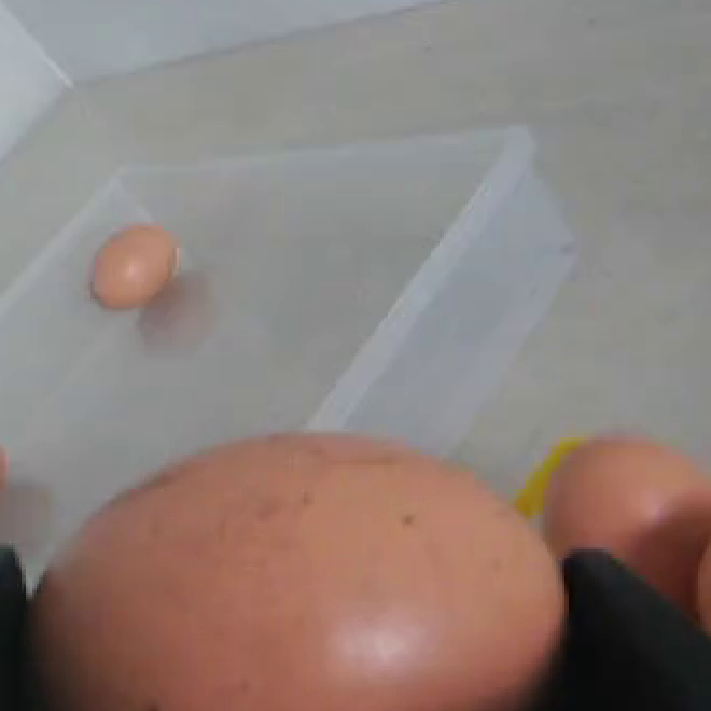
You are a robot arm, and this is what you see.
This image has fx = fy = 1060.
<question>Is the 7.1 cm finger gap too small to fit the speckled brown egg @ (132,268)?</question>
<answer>No</answer>
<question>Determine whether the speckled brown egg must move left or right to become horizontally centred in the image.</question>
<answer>right</answer>
